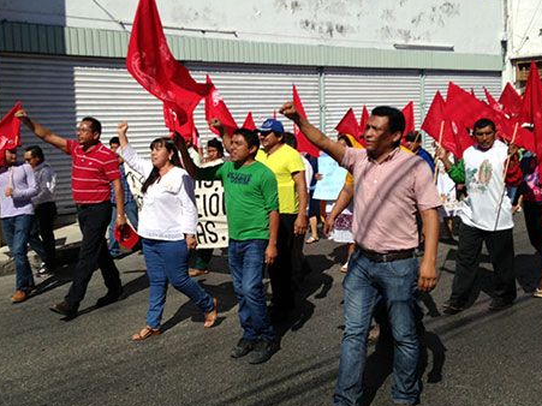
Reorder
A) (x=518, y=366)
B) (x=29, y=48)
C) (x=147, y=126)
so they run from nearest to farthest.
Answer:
1. (x=518, y=366)
2. (x=29, y=48)
3. (x=147, y=126)

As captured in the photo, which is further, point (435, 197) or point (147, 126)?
point (147, 126)

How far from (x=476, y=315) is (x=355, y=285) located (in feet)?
8.34

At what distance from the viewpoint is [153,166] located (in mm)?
5523

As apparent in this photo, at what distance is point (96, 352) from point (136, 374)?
2.13 ft

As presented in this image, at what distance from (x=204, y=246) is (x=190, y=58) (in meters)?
6.99

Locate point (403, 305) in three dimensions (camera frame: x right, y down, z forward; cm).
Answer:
(76, 59, 384)

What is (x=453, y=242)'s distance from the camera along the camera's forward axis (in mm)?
9811

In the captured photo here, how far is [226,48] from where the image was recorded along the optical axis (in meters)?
13.5

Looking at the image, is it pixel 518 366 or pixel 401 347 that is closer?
pixel 401 347

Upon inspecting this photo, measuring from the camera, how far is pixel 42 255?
7970 mm

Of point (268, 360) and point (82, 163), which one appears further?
point (82, 163)

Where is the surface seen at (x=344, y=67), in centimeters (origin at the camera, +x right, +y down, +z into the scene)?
(178, -329, 1614)

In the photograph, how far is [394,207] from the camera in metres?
3.87

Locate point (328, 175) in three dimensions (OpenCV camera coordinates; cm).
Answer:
(81, -38, 928)

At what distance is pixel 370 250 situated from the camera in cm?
392

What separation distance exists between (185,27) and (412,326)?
10223 millimetres

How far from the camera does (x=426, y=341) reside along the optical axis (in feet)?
17.5

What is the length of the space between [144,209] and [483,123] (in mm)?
3144

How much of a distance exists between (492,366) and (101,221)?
3601 millimetres

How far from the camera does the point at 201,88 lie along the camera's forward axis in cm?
621

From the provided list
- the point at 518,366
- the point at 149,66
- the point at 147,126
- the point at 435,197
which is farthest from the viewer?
the point at 147,126

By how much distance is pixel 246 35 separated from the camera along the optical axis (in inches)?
553
